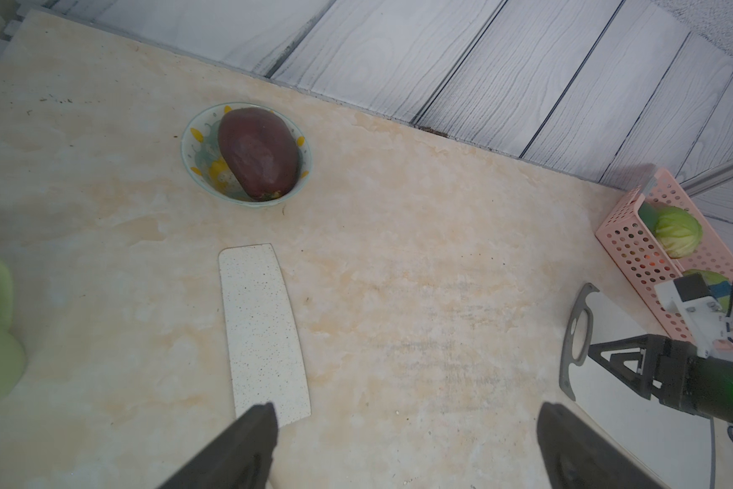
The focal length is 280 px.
<question>Can you tell me the distance from the gripper's fingers to the bowl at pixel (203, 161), in meters? Reply in plain English.</question>
<answer>I'd put it at 0.306 m.</answer>
<question>What's the remaining forward stroke to the dark purple vegetable, in meters? Reply in plain English.</question>
<answer>About 0.222 m.</answer>
<question>Checking alignment with the dark purple vegetable: does the arm go left or right? Reply in plain English.</question>
<answer>Left, judging by the image.</answer>
